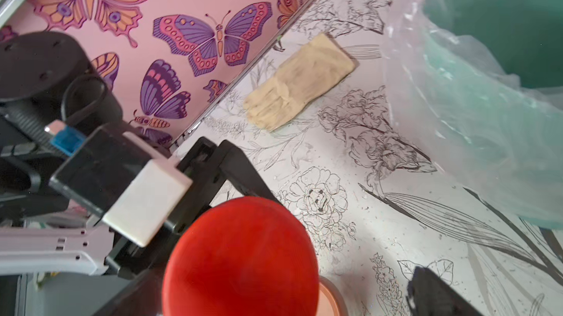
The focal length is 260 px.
The off-center distance of the round red lid located at (240, 288) from the gripper centerline is 1.8 centimeters left.
In the tool frame, the up-or-down offset from the tool line to the round red lid located at (240, 288) is 0.8 centimeters down.
